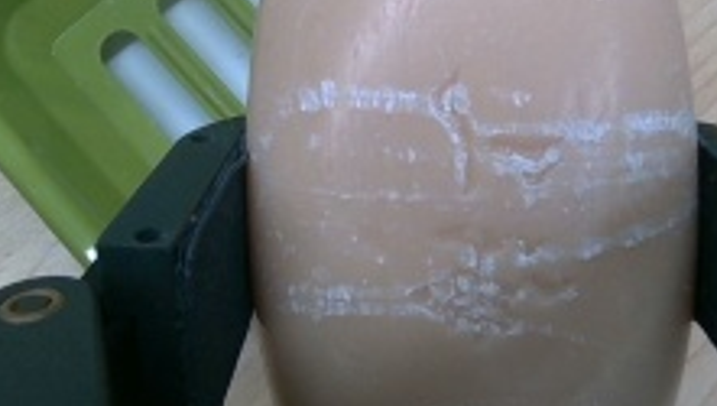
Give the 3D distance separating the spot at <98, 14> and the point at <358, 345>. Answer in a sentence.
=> distance from the spot at <98, 14> to the point at <358, 345> is roughly 0.123 m
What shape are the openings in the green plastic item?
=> They're elongated slots with rounded ends.
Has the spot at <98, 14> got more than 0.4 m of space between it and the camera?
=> No.
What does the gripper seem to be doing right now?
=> It seems to be gripping or closing around a smooth tan object with whitish scuffed lines on it.
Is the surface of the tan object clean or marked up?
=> It's marked up, with rough whitish lines and scuffs running across it.
